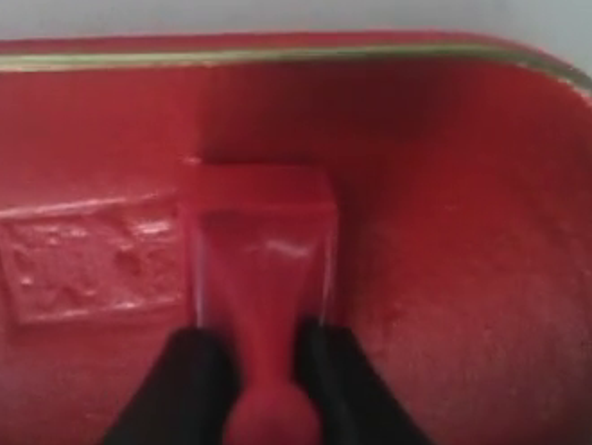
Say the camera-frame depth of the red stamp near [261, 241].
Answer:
110 mm
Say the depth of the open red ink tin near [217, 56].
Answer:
129 mm
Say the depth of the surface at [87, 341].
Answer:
150 mm
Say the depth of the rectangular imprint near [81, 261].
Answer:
144 mm
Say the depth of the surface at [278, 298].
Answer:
107 mm
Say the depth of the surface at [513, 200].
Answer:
141 mm
